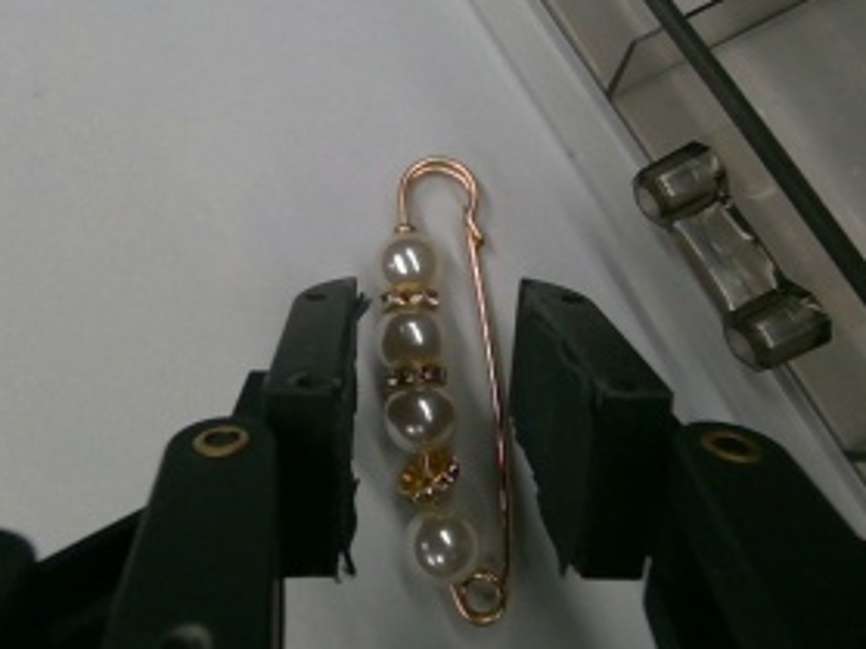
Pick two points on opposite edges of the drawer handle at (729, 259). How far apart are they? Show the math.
True span ≈ 3.4 cm
Edges: (659, 158), (795, 354)
Span in the image = √((795 - 659)² + (354 - 158)²) = 239 px
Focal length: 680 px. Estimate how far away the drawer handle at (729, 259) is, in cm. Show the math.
Distance from the camera = focal length × true span / span in the image = 680 × 3.4 / 239 = 9.7 cm
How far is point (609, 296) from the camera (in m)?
0.115
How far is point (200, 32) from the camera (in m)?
0.135
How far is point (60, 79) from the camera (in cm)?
13.5
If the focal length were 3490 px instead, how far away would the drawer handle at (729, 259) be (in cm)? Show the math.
Distance from the camera = focal length × true span / span in the image = 3490 × 3.4 / 239 = 49.6 cm
